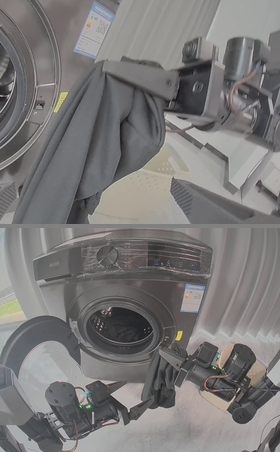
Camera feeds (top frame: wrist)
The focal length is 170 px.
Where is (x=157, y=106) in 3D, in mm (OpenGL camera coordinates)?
(14, 4, -136)

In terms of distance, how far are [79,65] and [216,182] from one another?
1.853 m

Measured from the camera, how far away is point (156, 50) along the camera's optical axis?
4.554ft

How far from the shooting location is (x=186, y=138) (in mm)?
2574

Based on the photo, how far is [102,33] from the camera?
32.9 cm

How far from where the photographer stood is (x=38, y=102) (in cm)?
30.3

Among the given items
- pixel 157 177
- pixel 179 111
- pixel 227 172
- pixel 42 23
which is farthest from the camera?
pixel 227 172

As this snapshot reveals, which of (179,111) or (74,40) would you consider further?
(74,40)

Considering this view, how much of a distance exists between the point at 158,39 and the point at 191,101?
130.6 centimetres

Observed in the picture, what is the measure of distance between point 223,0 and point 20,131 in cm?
293.2

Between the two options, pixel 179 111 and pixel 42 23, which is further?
pixel 42 23

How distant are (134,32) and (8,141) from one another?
1002mm

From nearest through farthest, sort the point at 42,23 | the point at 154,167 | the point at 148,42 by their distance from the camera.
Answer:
the point at 42,23, the point at 154,167, the point at 148,42

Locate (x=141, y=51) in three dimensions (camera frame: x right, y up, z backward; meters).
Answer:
(0.028, 0.454, -1.229)

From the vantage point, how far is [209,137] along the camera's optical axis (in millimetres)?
2549

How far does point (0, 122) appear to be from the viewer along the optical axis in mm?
282

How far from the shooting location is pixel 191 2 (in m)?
1.431

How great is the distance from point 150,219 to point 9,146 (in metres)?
0.778

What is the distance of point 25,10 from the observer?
188 millimetres

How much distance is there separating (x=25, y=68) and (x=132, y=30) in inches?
35.94

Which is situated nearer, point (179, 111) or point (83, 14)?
point (179, 111)

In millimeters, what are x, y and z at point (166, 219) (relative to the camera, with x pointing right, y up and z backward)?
(179, -589, -861)

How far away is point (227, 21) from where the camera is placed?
2.174 metres
